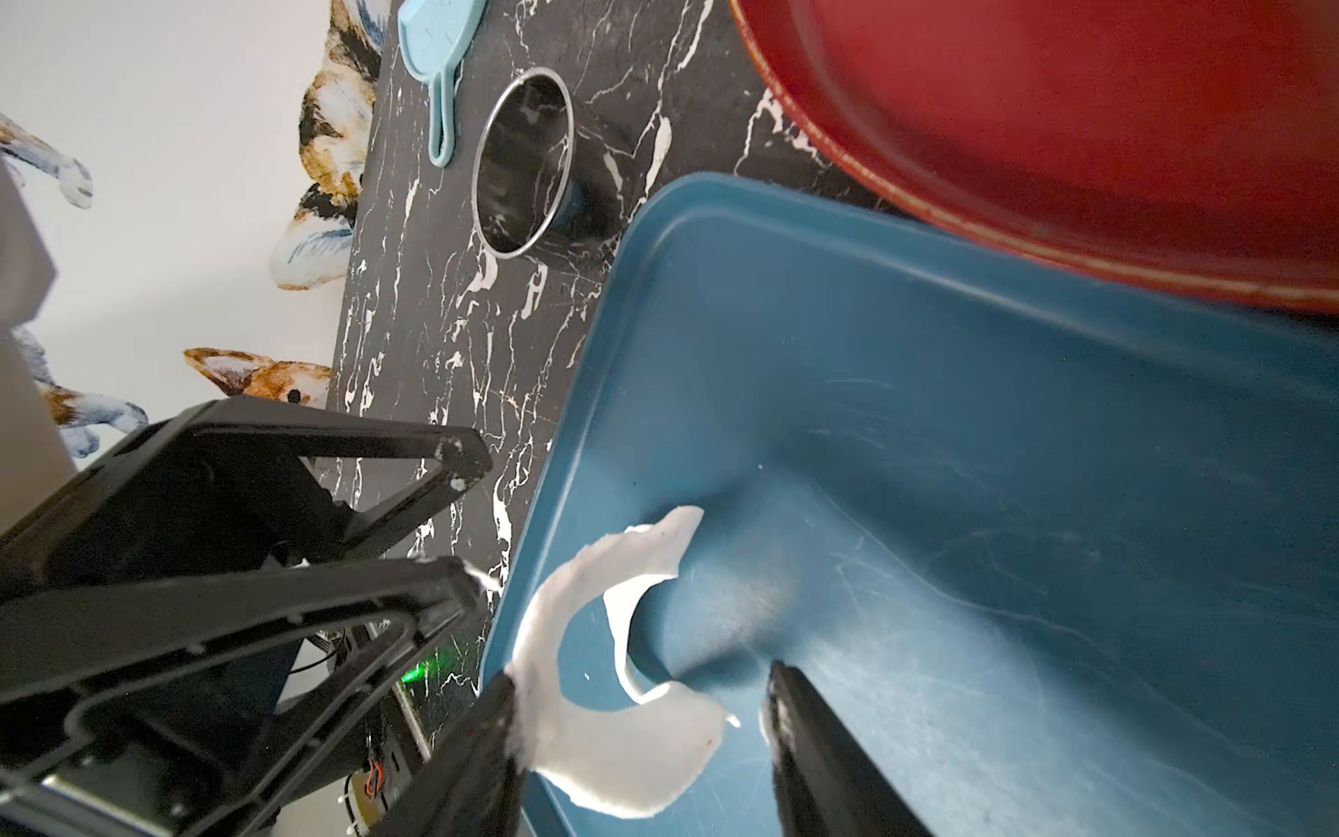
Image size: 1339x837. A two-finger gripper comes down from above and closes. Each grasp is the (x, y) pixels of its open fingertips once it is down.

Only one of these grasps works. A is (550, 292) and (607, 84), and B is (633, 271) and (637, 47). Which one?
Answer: A

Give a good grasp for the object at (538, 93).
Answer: [[532, 287], [600, 82]]

